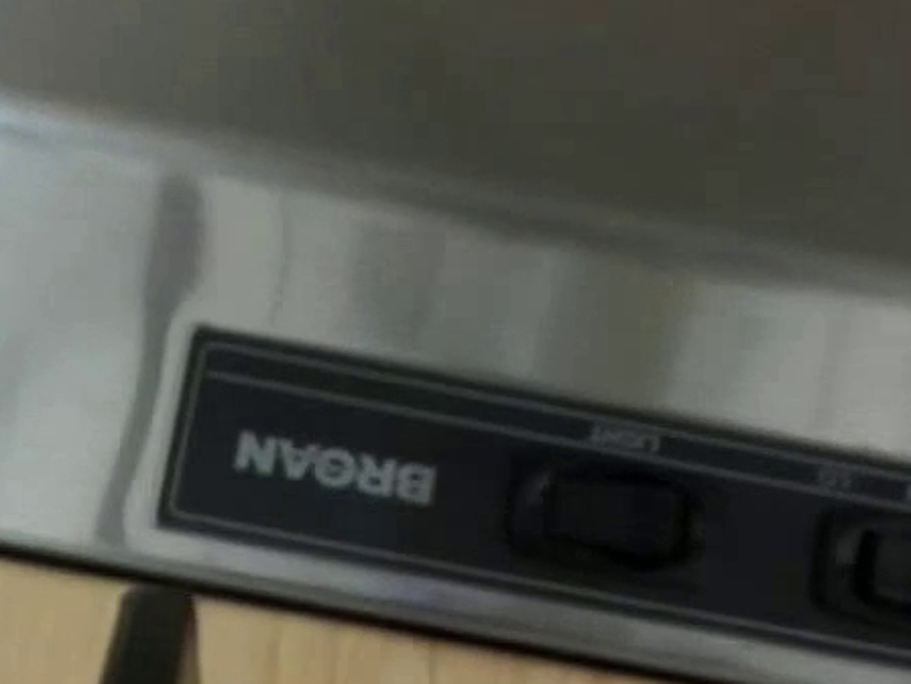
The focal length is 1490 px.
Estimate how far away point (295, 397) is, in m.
0.219
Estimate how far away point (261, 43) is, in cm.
20.4
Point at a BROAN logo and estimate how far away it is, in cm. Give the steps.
Pixel: (283, 459)
Endpoints: (237, 449), (433, 486)
Apparent size = √((433 - 237)² + (486 - 449)²) = 199 px
Physical size ≈ 2.9 cm
Depth = focal length · physical size / apparent size = 1490 · 2.9 / 199 = 21.7 cm
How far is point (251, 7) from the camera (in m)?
0.199
